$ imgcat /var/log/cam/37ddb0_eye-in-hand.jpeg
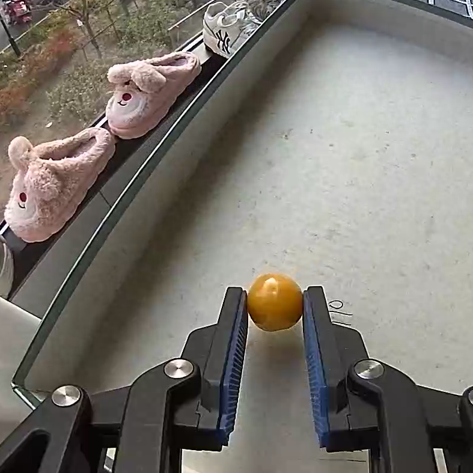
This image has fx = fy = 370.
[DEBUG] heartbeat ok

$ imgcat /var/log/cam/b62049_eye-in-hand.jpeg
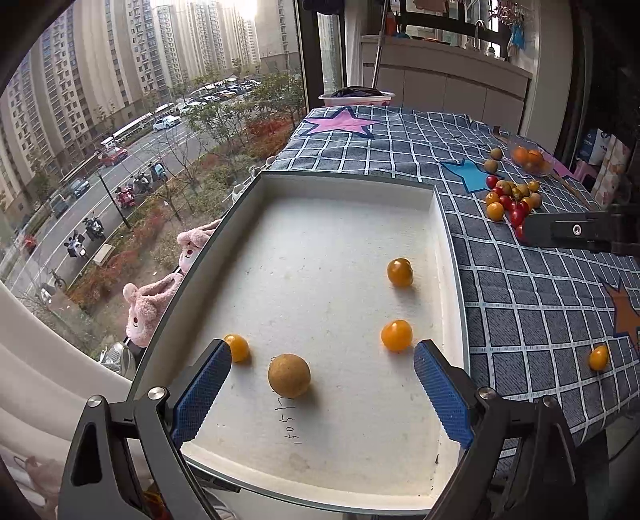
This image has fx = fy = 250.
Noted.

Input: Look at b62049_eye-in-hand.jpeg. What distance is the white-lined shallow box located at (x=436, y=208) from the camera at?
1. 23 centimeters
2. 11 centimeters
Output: 1
